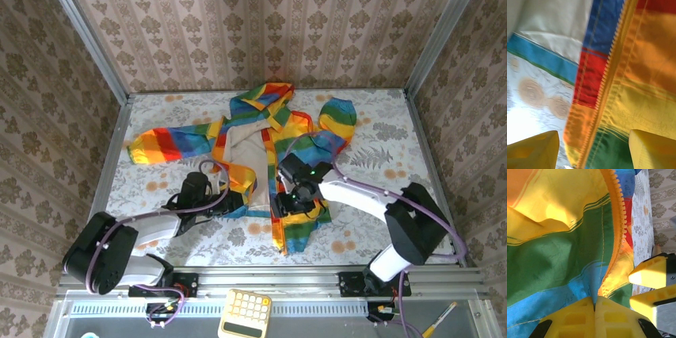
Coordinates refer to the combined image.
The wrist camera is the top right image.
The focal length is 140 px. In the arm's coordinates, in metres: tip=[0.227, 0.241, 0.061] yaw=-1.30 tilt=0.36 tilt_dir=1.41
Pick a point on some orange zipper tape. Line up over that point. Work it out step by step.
Orange zipper tape: pixel (611, 77)
Where the gripper would land: (608, 108)
Gap right in the image ≈ 0.002 m
Gap up in the image ≈ 0.031 m
Image right, in the arm's axes = (cos(yaw), sin(yaw)) = (cos(-1.30), sin(-1.30)) = (0.267, -0.964)
Image up, in the arm's axes = (-sin(yaw), cos(yaw)) = (0.964, 0.267)
Move = gap right * image right + gap up * image up = 0.002 * (0.267, -0.964) + 0.031 * (0.964, 0.267) = (0.030, 0.006) m
Goal = tip + move = (0.227, 0.241) + (0.030, 0.006) = (0.257, 0.247) m
Distance to move = sqrt(0.030^2 + 0.006^2) = 0.031 m
Lined up already (within 0.02 m)? 0.031 >= 0.02, so no
